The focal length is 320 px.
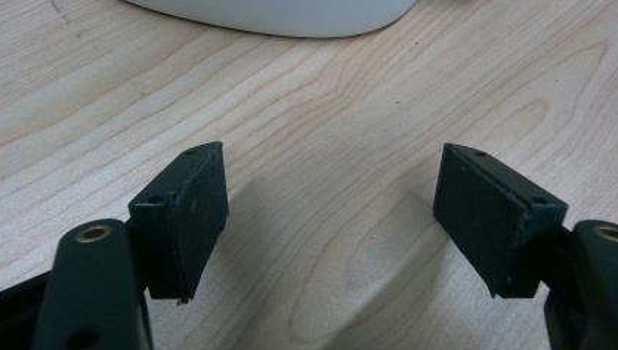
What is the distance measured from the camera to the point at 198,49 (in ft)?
0.45

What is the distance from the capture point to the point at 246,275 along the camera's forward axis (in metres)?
0.10

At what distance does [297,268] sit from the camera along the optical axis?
99 millimetres

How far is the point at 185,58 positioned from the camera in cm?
13.4

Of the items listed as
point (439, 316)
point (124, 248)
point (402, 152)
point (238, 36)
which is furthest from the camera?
point (238, 36)

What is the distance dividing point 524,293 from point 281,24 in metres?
0.12

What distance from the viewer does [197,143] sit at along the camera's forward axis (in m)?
0.12

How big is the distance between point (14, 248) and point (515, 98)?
0.19m

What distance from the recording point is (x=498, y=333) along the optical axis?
3.59 inches

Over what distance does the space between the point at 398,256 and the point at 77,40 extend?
0.515 feet

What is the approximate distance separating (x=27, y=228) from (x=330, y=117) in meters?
0.11

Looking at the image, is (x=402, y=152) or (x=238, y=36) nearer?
(x=402, y=152)

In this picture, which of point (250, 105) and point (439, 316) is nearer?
point (439, 316)

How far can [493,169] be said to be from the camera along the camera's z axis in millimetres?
73

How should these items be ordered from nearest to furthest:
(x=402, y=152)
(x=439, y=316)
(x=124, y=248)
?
(x=124, y=248) → (x=439, y=316) → (x=402, y=152)

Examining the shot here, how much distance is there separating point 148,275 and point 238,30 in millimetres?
112

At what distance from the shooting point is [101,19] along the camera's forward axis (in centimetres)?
14.3

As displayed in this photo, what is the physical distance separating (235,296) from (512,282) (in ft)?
0.23

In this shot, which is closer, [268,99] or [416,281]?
[416,281]

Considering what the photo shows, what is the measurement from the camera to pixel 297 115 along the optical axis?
123 millimetres

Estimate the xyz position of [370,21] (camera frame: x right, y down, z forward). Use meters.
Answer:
(0.026, -0.065, 0.136)

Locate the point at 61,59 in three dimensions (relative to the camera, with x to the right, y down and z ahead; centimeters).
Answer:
(-10.3, -4.8, 13.3)

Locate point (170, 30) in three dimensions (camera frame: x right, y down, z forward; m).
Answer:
(-0.061, -0.064, 0.141)
